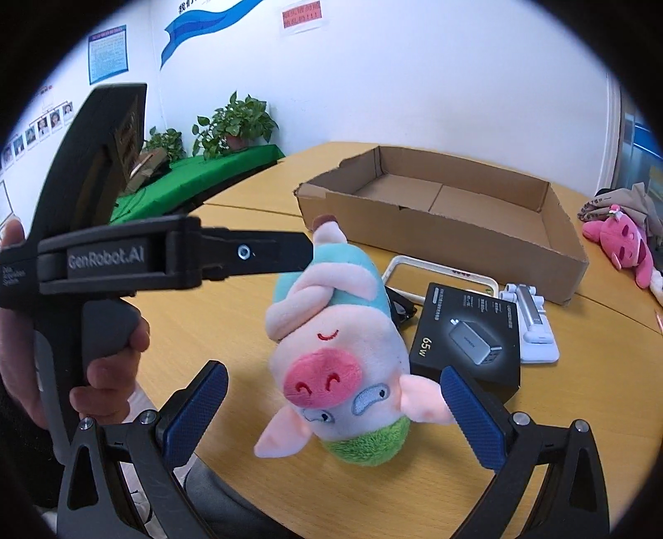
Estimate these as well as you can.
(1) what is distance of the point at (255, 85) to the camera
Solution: 103.4 centimeters
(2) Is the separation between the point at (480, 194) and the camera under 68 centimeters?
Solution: yes
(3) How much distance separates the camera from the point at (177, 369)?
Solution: 21.1 centimeters
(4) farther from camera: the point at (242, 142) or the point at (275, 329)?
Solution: the point at (242, 142)
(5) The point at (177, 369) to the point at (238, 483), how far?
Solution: 13.2 centimeters
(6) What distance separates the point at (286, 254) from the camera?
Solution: 11.5 centimeters
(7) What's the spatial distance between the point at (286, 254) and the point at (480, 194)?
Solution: 52.0 centimeters
